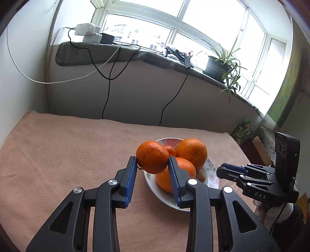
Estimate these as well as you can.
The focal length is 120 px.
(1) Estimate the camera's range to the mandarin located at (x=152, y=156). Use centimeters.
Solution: Looks like 11.1 centimeters.
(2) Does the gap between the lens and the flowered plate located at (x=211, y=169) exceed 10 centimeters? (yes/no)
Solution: Yes.
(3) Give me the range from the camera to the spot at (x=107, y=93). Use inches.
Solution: 15.3 inches from the camera.
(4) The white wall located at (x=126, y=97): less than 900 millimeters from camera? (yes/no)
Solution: Yes.
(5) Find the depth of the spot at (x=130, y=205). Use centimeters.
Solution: It's about 16.6 centimeters away.
